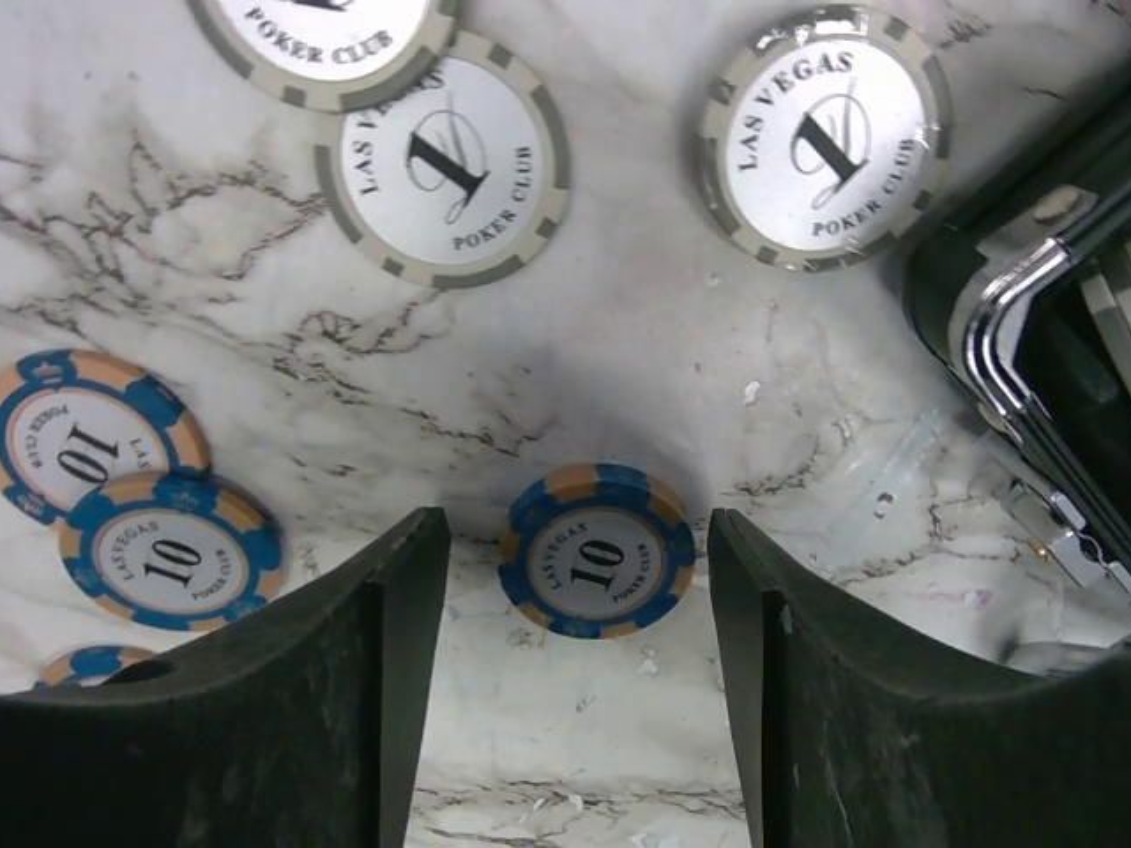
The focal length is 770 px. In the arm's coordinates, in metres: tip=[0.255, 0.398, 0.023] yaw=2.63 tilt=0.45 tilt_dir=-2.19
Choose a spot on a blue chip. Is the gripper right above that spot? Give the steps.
Blue chip: pixel (596, 543)
Where the gripper would land: (581, 522)
Gap right in the picture ≈ 0.003 m
Gap up in the picture ≈ -0.005 m
Picture right, in the arm's axes = (cos(yaw), sin(yaw)) = (cos(2.63), sin(2.63)) = (-0.872, 0.490)
Picture up, in the arm's axes = (-sin(yaw), cos(yaw)) = (-0.490, -0.872)
Move = gap right * picture right + gap up * picture up = 0.003 * (-0.872, 0.490) + (-0.005) * (-0.490, -0.872) = (0.000, 0.006) m
Target = tip + move = (0.255, 0.398) + (0.000, 0.006) = (0.255, 0.404) m
Distance to move = sqrt(0.000^2 + 0.006^2) = 0.006 m
Lined up (within 0.02 m)? 0.006 < 0.02, so yes
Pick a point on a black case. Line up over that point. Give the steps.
Black case: pixel (992, 301)
Where the gripper would land: (581, 522)
Gap right in the picture ≈ 0.056 m
Gap up in the picture ≈ 0.051 m
Picture right, in the arm's axes = (cos(yaw), sin(yaw)) = (cos(2.63), sin(2.63)) = (-0.872, 0.490)
Picture up, in the arm's axes = (-sin(yaw), cos(yaw)) = (-0.490, -0.872)
Move = gap right * picture right + gap up * picture up = 0.056 * (-0.872, 0.490) + 0.051 * (-0.490, -0.872) = (-0.074, -0.017) m
Target = tip + move = (0.255, 0.398) + (-0.074, -0.017) = (0.181, 0.381) m
Distance to move = sqrt((-0.074)^2 + (-0.017)^2) = 0.076 m
Lined up already (within 0.02 m)? 0.076 >= 0.02, so no
